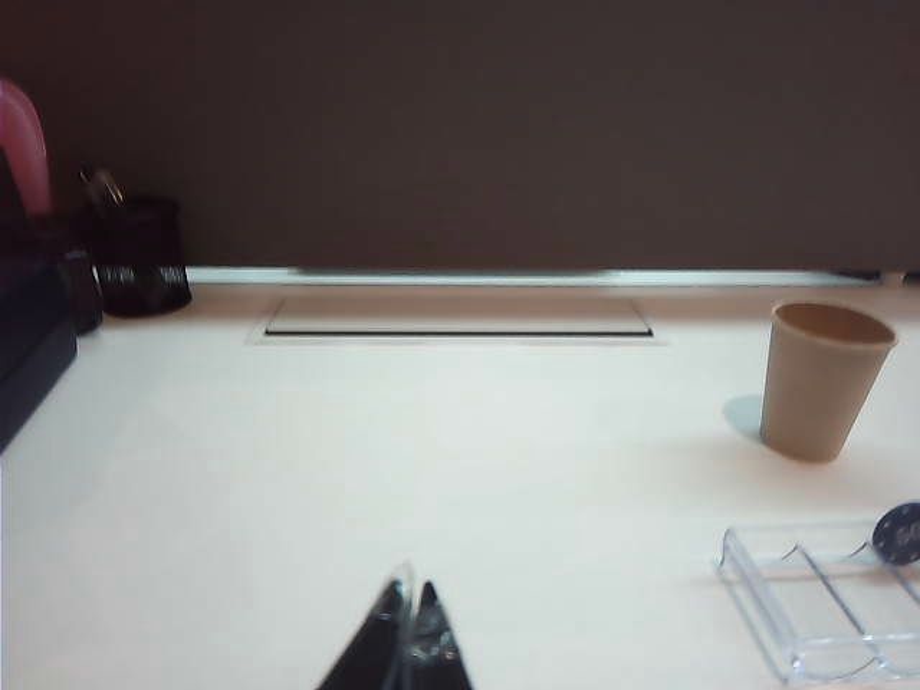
1. What is the distance between the cup at (828, 348) and the rack at (831, 614), measured point to point (millimeters)? No need to be exact. Digits only.
156
2. From where this photo was taken, how far away is the cup at (828, 348) (millimeters)? No need to be exact. Digits only.
398
3. How far off is the blue chip from whoever took this picture (millimeters)? No need to be exact. Digits only.
349
4. What's the overall length of the cup at (828, 348) (millimeters)? No need to be exact. Digits only.
107
